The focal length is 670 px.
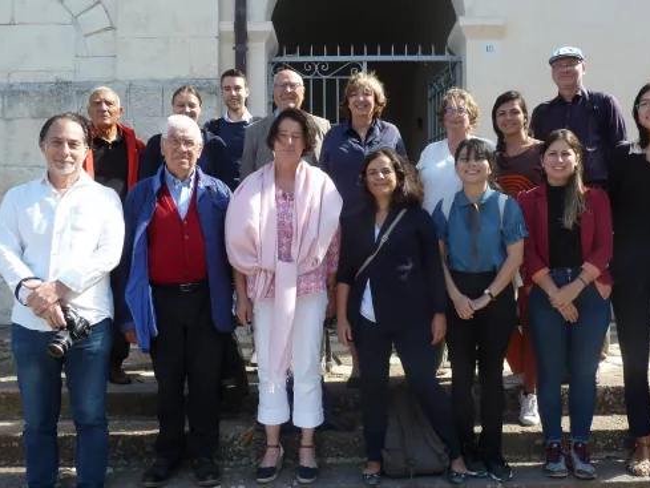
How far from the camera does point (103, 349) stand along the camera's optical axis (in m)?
3.06

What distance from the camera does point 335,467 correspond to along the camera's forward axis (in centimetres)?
352

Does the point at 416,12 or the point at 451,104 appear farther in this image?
the point at 416,12

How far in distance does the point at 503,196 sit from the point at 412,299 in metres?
0.70

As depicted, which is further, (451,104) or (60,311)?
(451,104)

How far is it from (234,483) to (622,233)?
7.60 feet

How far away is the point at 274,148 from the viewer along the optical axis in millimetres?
3335

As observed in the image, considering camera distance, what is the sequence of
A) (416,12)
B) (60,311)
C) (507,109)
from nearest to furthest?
1. (60,311)
2. (507,109)
3. (416,12)

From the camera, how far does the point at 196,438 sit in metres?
3.32

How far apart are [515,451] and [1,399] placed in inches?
117

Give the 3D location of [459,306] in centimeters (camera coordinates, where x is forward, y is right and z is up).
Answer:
(322, 65, -30)

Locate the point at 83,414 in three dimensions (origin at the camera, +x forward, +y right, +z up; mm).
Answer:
(3024, -1082, -762)

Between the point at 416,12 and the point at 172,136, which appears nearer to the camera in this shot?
the point at 172,136

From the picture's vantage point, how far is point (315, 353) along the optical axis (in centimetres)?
331

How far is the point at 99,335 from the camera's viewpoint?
306cm

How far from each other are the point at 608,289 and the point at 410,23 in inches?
322

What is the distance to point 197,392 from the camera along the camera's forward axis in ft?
10.8

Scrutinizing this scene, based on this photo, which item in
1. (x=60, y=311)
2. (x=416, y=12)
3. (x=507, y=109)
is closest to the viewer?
(x=60, y=311)

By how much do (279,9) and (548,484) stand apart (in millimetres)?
7837

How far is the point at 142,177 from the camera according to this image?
12.5 feet

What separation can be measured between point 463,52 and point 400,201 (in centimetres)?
399

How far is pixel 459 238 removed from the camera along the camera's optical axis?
328 cm

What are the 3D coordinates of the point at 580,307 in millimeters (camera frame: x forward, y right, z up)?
(3230, 1248, -312)
